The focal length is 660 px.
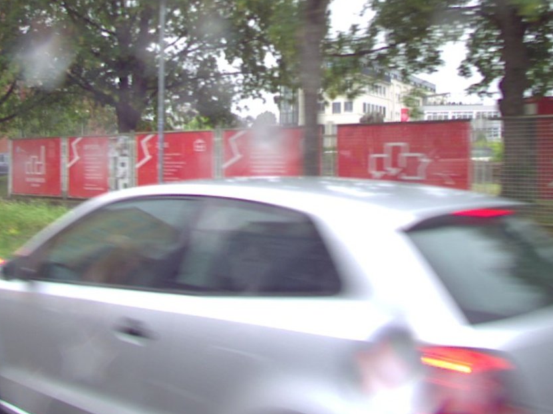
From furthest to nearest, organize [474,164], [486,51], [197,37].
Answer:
[197,37] → [486,51] → [474,164]

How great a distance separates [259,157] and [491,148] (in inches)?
166

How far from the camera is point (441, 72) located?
53.8 ft

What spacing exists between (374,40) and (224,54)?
404 inches

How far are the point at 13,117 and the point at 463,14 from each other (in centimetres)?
1801

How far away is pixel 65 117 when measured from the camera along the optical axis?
30573 millimetres

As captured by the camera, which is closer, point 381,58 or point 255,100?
point 381,58

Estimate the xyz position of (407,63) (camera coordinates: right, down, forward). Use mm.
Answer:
(3105, -3351, 15952)

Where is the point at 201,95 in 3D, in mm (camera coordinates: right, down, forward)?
(-2589, -3726, 22387)

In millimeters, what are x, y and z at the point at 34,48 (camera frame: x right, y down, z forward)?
(-5765, -3668, 15196)

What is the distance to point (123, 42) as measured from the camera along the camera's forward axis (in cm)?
1874

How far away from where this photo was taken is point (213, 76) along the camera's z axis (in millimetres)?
20268

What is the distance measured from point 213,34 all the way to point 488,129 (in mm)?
12773

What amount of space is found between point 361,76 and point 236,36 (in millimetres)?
8618

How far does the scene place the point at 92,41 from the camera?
580 inches

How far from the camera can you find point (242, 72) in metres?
21.5

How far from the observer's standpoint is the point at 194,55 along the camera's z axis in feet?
76.2

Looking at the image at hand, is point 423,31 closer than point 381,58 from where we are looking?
Yes

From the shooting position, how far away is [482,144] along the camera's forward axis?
9797 mm

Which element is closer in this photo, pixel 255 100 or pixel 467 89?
pixel 467 89

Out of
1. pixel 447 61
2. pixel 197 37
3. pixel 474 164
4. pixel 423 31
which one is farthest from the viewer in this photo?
pixel 197 37

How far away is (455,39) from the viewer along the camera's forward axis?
1639cm

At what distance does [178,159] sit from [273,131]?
2.50 meters
